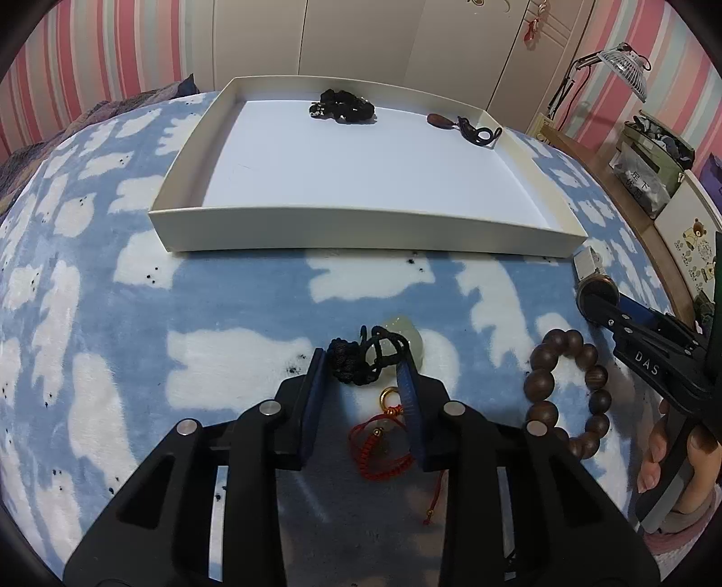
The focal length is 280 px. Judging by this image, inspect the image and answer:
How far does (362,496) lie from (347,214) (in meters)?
0.13

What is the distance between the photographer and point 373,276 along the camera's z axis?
15.8cm

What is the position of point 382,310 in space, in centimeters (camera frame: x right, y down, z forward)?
(1.2, 1.2, 14.7)

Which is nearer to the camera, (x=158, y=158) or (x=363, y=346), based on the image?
(x=363, y=346)

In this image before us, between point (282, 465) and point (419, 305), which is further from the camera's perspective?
point (419, 305)

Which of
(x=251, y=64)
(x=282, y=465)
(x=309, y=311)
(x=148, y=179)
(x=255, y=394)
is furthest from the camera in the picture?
(x=251, y=64)

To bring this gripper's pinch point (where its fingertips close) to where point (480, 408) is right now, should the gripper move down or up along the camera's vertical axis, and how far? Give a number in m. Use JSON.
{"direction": "down", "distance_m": 0.028}

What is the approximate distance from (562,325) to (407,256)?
13.2cm

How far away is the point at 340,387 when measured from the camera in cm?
12.2

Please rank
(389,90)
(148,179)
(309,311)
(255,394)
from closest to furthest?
(255,394) → (309,311) → (148,179) → (389,90)

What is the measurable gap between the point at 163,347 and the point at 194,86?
3.506ft

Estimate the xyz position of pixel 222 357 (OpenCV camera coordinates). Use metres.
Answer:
(-0.065, 0.033, 0.117)

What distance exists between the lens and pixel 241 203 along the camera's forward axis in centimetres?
16.8

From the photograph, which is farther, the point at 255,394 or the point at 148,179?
the point at 148,179

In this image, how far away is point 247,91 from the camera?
0.24 m

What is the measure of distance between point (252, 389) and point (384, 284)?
90 mm

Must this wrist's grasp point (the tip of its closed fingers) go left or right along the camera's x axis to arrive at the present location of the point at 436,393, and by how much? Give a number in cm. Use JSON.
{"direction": "right", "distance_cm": 2.5}

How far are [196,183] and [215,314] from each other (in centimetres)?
10.6

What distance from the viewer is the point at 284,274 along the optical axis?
147mm

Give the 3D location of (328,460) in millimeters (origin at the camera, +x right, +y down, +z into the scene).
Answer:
(-14, 74, 103)

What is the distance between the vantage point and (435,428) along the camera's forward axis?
0.07 metres

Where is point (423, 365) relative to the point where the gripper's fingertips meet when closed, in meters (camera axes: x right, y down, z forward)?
(0.032, 0.005, 0.005)

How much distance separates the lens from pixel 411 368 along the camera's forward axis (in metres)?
0.10

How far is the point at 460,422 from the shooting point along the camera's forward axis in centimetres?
6.8

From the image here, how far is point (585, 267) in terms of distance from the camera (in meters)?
0.19

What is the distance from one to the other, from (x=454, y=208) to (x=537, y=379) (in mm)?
142

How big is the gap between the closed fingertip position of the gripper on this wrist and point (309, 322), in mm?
31
